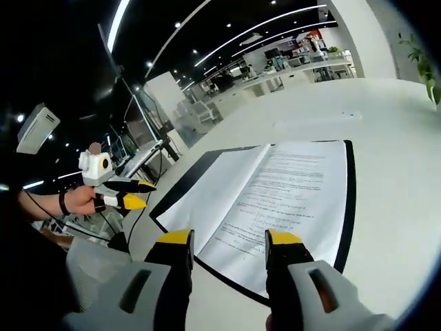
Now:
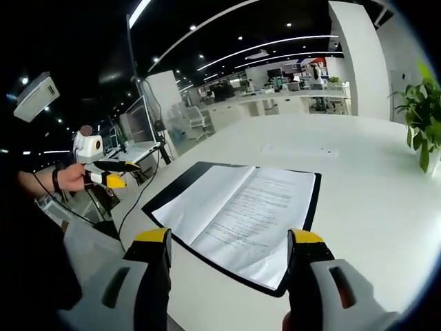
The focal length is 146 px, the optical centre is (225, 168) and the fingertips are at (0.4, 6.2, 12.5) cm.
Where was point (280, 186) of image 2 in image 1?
[306, 162]
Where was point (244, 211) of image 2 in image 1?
[263, 203]
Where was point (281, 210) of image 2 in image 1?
[313, 194]
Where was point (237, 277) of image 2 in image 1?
[260, 298]
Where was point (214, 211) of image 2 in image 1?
[225, 207]
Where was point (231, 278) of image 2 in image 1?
[253, 300]
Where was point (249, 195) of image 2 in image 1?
[267, 180]
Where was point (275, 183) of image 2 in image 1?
[298, 159]
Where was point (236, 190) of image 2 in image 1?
[251, 176]
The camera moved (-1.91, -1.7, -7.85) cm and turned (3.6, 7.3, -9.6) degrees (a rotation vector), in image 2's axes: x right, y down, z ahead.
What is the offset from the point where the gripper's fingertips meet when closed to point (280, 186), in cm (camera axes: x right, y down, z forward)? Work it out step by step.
In image 1: (306, 162)
Lens distortion: too large to triangulate
Depth by eye: about 33.6 cm
Right of the camera: about 13.4 cm
Down from the camera: about 4.4 cm
Offset = (right, down, depth) - fingertips = (13.4, 4.4, 33.6) - (0.4, 6.2, 12.5) = (13.0, -1.8, 21.1) cm
Between the fingers? no
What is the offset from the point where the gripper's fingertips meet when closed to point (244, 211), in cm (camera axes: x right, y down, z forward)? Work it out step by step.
In image 1: (263, 203)
Lens distortion: small
Corrected for the turn = (263, 203) rotated by (-3.6, -7.3, 9.6) degrees = (237, 216)
Disparity in x = 237 - 244 = -7 px, too small to triangulate
Depth by eye: about 30.2 cm
Right of the camera: about 3.9 cm
Down from the camera: about 9.2 cm
Offset = (right, down, depth) - fingertips = (3.9, 9.2, 30.2) - (0.4, 6.2, 12.5) = (3.5, 3.0, 17.7) cm
Between the fingers? no
